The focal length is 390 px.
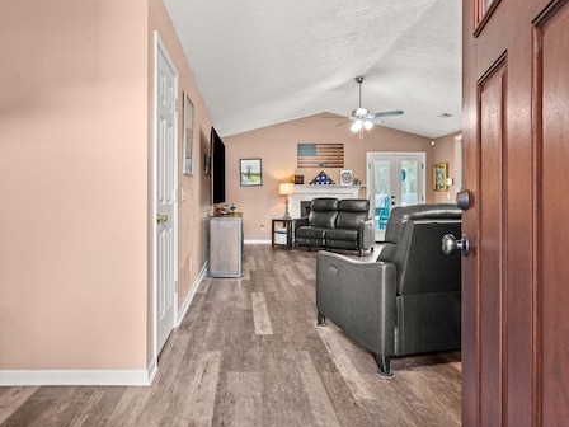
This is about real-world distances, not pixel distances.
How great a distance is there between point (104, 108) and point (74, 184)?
435mm

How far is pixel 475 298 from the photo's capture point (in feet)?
3.40

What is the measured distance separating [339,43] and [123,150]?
291cm

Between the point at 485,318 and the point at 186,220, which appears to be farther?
the point at 186,220

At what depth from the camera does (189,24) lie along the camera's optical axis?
2.75m

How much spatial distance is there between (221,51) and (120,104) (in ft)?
5.27

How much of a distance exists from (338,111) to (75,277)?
23.2 feet

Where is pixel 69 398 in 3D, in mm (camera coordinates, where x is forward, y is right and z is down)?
(1869, -1057, 903)

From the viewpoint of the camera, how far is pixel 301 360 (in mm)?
2402

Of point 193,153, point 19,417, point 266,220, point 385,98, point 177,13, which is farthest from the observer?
point 266,220

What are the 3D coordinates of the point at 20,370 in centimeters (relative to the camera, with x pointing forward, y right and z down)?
(197, -138, 82)

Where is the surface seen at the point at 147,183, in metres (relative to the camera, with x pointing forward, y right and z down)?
(2.07, -0.74, -0.16)

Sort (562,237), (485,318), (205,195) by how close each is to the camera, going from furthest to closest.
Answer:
(205,195) > (485,318) > (562,237)

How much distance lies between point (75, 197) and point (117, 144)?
1.18 feet

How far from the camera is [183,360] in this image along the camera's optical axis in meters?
2.34

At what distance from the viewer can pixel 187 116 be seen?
10.9 feet

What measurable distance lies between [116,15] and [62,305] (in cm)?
156

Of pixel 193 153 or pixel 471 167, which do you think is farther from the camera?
pixel 193 153

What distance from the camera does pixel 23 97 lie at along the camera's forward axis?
192 cm

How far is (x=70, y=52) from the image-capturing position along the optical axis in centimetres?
194

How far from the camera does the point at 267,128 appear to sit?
8.50 m

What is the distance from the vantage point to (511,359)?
32.5 inches

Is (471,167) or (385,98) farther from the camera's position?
(385,98)
